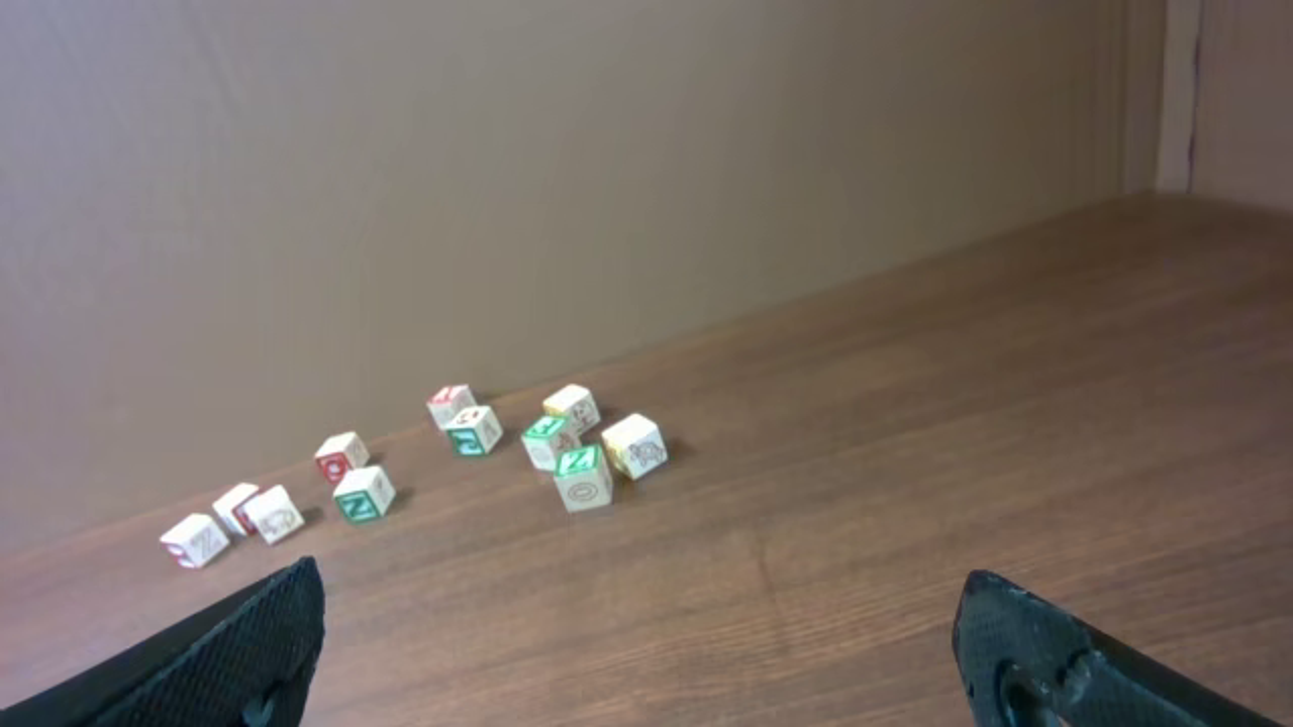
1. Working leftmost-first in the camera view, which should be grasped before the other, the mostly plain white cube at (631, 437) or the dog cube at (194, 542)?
the dog cube
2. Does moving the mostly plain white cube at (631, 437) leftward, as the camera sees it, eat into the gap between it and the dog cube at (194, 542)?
yes
